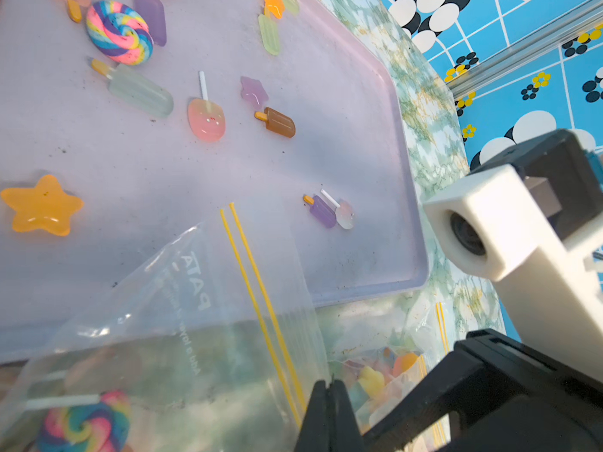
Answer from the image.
For the fingers to point right at the tray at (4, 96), the wrist-cam view says move up.
To grasp the tray, the jaws have to slide left.
